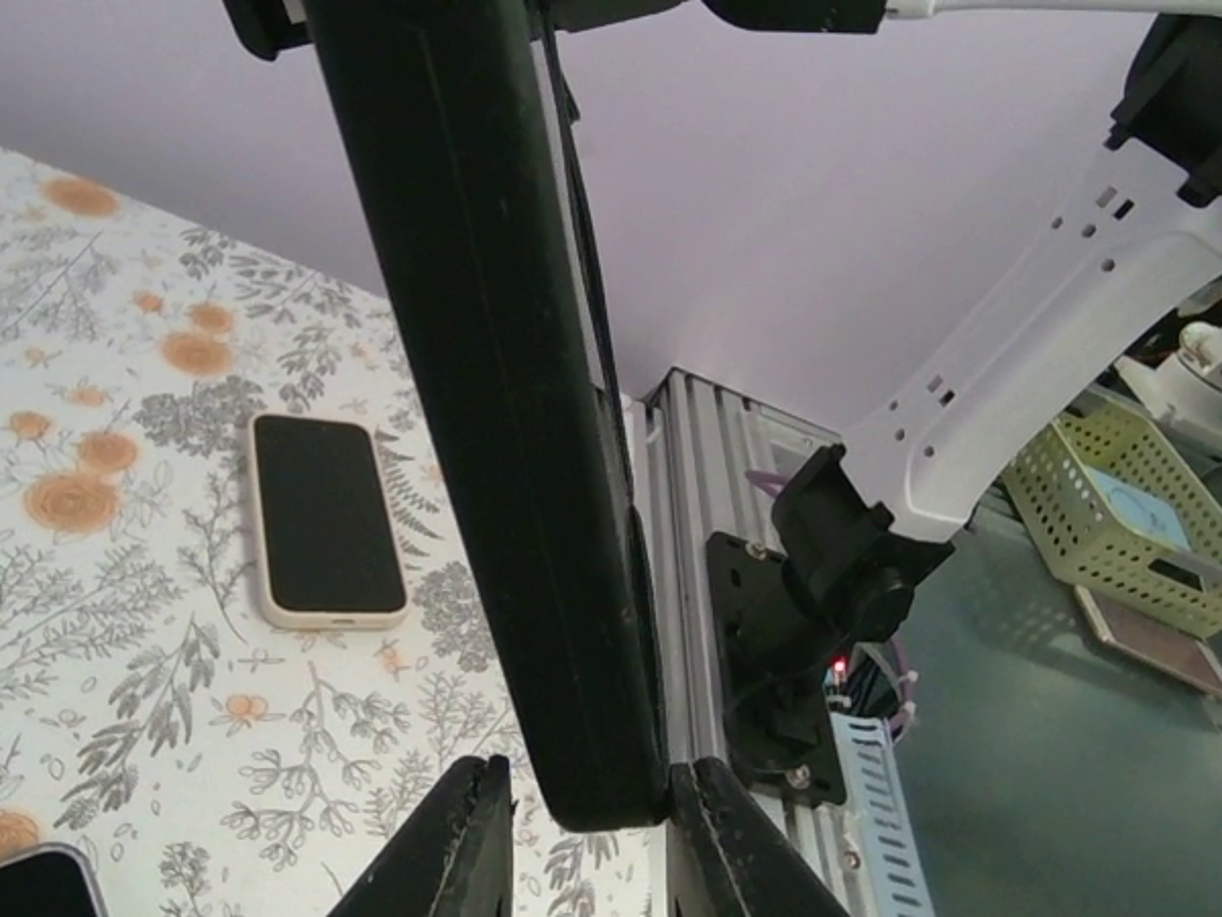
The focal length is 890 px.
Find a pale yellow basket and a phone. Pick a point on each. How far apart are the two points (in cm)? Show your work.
Pale yellow basket: at (1202, 589), depth ≈ 79.5 cm
Phone: at (332, 581), depth ≈ 45.2 cm
Gap across the image ≈ 69.7 cm
Depth gap = 79.5 - 45.2 = 34.3 cm
Straight-line distance = √(gap across the image² + depth gap²) = √(69.7² + 34.3²) = 77.7 cm
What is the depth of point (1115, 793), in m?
0.619
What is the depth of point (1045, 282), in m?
0.388
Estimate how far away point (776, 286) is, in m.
0.743
